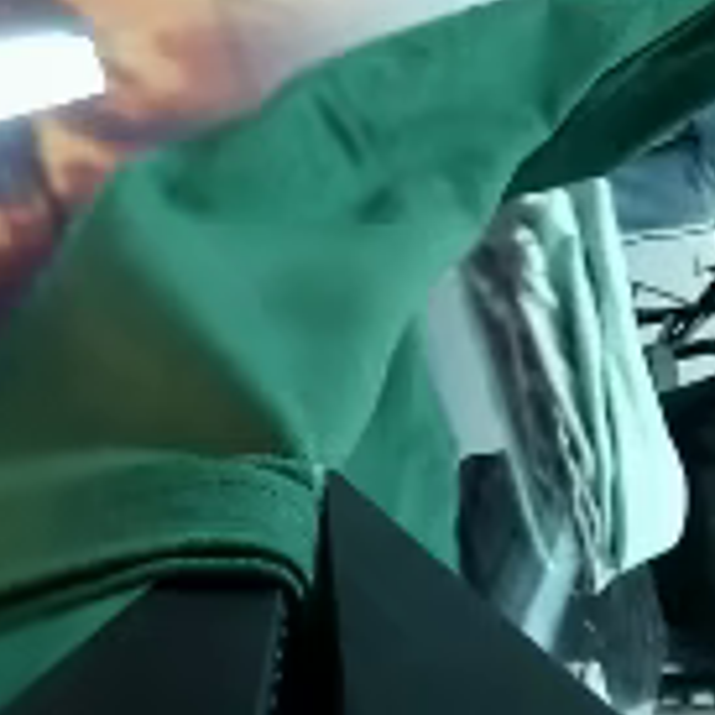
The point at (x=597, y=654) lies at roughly 43.5 in from the camera.
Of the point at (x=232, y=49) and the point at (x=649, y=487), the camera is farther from the point at (x=649, y=487).
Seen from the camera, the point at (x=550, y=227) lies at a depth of 42.2 in.
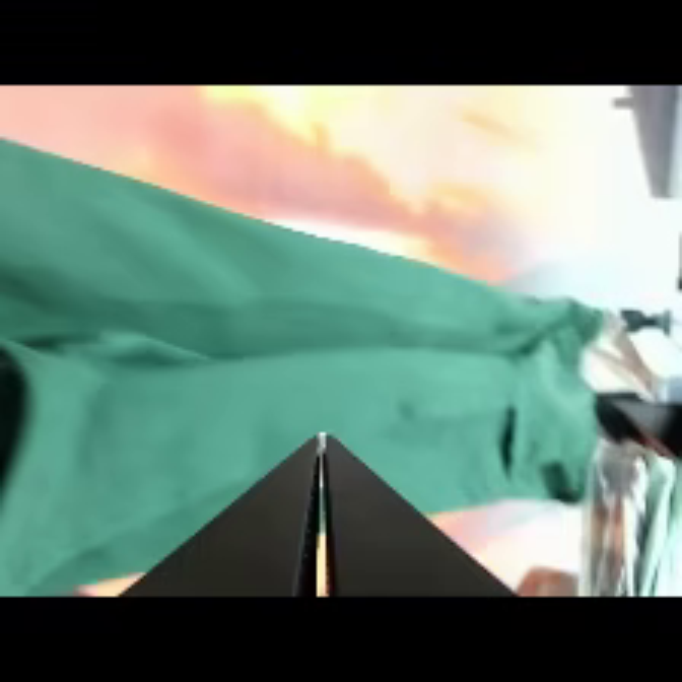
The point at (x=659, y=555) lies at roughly 40.5 in from the camera.
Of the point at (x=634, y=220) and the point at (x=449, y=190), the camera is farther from the point at (x=634, y=220).
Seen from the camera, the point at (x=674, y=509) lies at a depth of 40.9 in.
